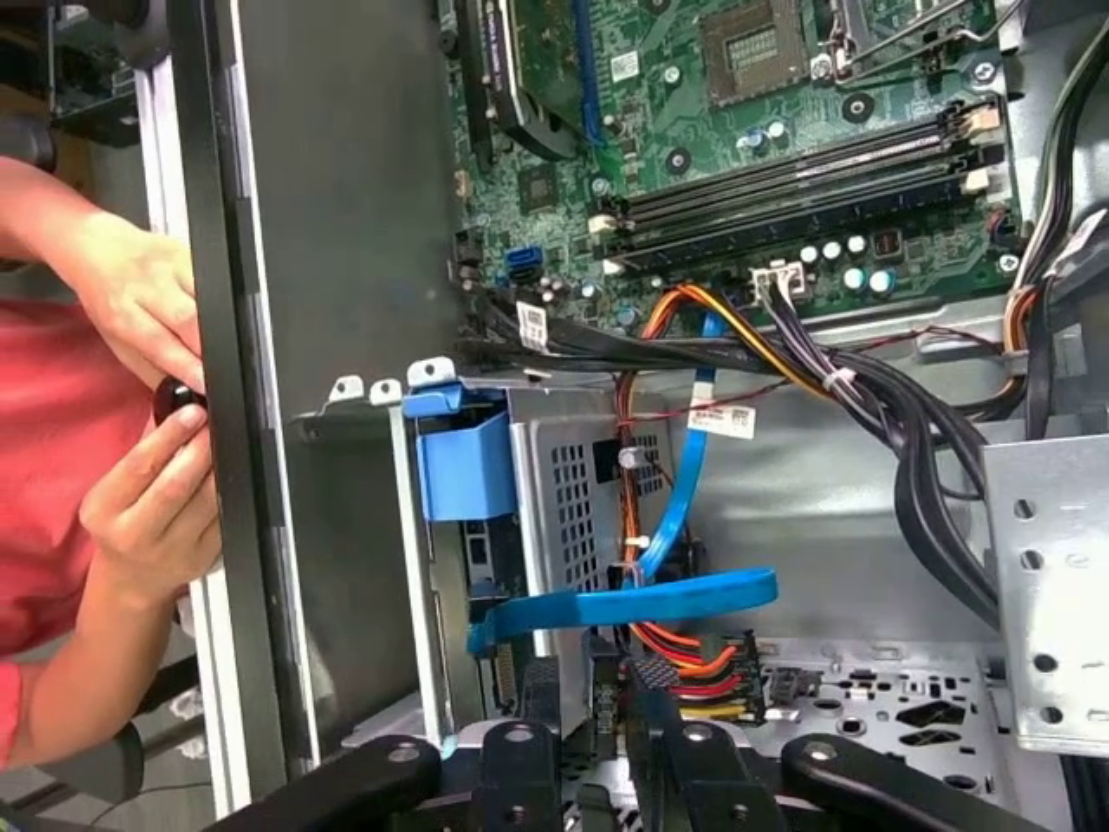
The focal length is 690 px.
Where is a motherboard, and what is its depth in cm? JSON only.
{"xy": [730, 146], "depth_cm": 29.9}
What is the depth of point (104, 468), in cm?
64.6
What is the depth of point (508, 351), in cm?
28.7
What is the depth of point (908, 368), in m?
0.280
